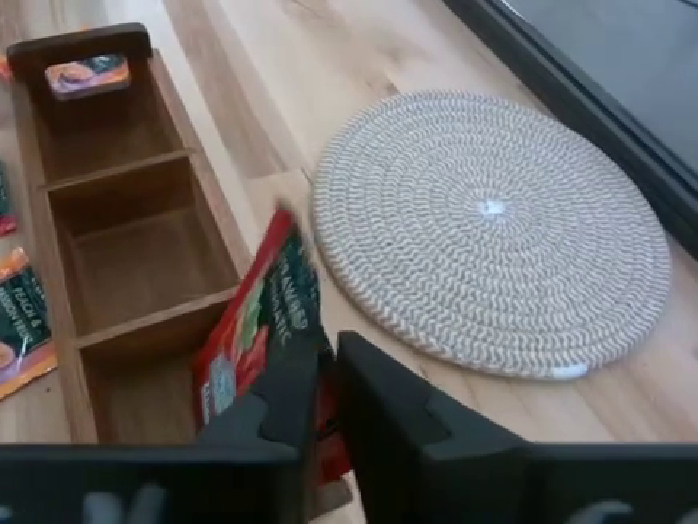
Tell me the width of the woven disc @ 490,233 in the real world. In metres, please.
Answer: about 0.195m
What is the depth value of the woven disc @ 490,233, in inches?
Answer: about 10.1in
